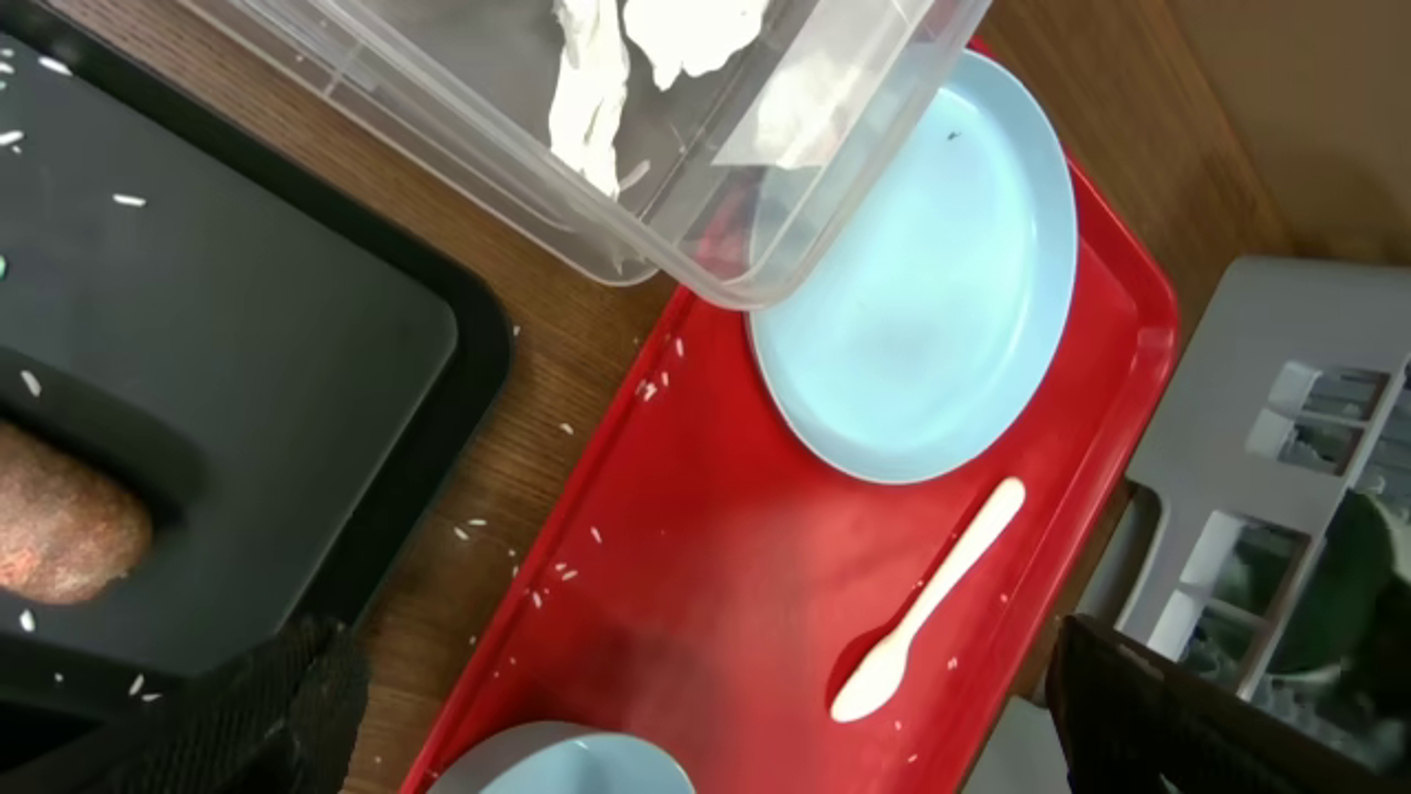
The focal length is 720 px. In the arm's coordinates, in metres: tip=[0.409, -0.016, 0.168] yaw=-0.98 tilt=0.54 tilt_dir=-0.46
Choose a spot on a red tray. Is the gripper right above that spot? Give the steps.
Red tray: pixel (693, 647)
Going straight down, the gripper lands at: (471, 406)
Gap right in the picture ≈ 0.088 m
Gap up in the picture ≈ -0.115 m
Picture right, in the arm's axes = (cos(yaw), sin(yaw)) = (cos(-0.98), sin(-0.98)) = (0.557, -0.830)
Picture up, in the arm's axes = (-sin(yaw), cos(yaw)) = (0.830, 0.557)
Move = gap right × picture right + gap up × picture up = 0.088 × (0.557, -0.830) + (-0.115) × (0.830, 0.557) = (-0.046, -0.137) m
Target = tip + move = (0.409, -0.016) + (-0.046, -0.137) = (0.363, -0.153) m
Length of the move = √((-0.046)² + (-0.137)²) = 0.145 m
Lined up (within 0.02 m)? 0.145 ≥ 0.02, so no
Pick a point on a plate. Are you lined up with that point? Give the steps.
Plate: pixel (909, 342)
Going straight down, the gripper lands at: (471, 406)
Gap right in the picture ≈ 0.196 m
Gap up in the picture ≈ 0.013 m
Picture right, in the arm's axes = (cos(yaw), sin(yaw)) = (cos(-0.98), sin(-0.98)) = (0.557, -0.830)
Picture up, in the arm's axes = (-sin(yaw), cos(yaw)) = (0.830, 0.557)
Move = gap right × picture right + gap up × picture up = 0.196 × (0.557, -0.830) + 0.013 × (0.830, 0.557) = (0.120, -0.155) m
Target = tip + move = (0.409, -0.016) + (0.120, -0.155) = (0.529, -0.171) m
Length of the move = √(0.120² + (-0.155)²) = 0.196 m
Lined up (within 0.02 m)? 0.196 ≥ 0.02, so no
